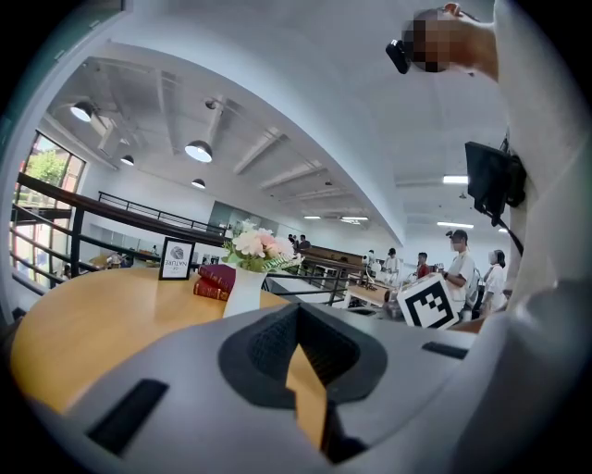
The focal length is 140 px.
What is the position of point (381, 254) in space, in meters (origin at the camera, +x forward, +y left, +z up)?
(4.704, -3.165, -0.632)

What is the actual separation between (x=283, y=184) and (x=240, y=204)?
6.718 ft

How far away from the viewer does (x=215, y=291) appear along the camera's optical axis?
1.646 ft

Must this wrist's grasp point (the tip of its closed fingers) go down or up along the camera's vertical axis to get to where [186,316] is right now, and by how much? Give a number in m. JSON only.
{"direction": "down", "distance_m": 0.195}

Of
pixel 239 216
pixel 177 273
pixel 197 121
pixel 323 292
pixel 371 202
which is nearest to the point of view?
pixel 177 273

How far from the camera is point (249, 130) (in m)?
3.01

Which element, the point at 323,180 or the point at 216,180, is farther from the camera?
the point at 216,180

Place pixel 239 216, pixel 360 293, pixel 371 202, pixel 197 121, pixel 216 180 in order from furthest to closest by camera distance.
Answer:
pixel 239 216 → pixel 216 180 → pixel 197 121 → pixel 371 202 → pixel 360 293

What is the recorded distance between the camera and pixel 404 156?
2.36 m

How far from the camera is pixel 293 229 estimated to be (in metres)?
6.09

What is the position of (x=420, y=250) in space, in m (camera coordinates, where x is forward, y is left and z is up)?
(4.062, -4.485, -0.480)

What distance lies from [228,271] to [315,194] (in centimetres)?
491.4

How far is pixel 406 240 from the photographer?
4484 millimetres

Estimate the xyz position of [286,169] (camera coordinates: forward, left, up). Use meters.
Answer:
(4.492, 0.349, 2.309)

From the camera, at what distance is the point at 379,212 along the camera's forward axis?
2.45 metres

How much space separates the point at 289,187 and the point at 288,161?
143.3 centimetres

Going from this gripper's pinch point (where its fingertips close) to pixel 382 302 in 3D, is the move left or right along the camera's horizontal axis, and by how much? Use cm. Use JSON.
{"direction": "right", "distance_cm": 81.8}

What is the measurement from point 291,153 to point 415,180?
3419 millimetres

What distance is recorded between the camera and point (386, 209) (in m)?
2.70

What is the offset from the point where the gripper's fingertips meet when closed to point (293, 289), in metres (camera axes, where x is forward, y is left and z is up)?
(3.567, 0.084, -1.376)

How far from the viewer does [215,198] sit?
513.7 cm

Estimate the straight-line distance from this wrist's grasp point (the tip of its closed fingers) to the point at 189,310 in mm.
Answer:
487

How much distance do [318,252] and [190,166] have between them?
618.9cm

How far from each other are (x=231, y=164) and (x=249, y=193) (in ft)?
4.79

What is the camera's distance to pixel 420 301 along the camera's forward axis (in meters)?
0.12

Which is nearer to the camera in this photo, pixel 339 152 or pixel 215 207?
pixel 339 152
